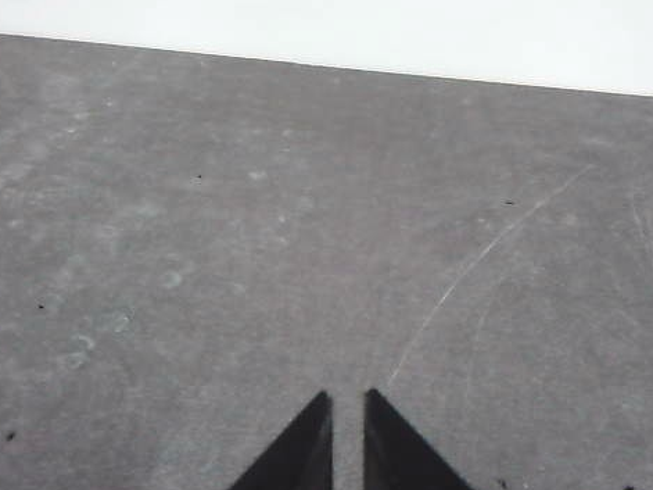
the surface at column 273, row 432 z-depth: 26.4 cm
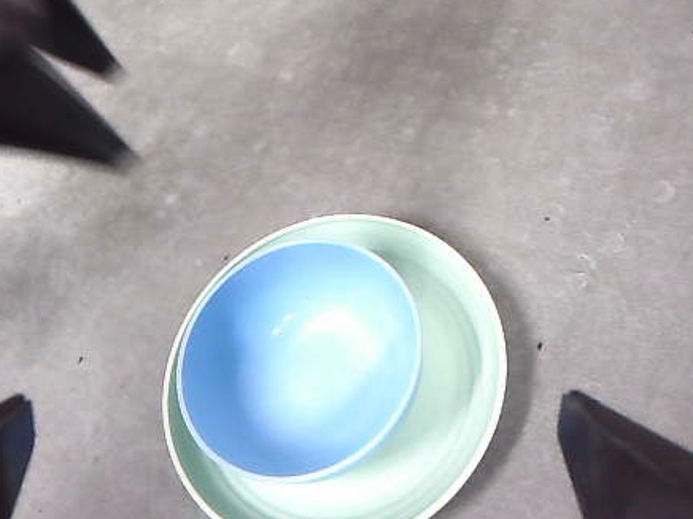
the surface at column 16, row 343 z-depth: 50.7 cm
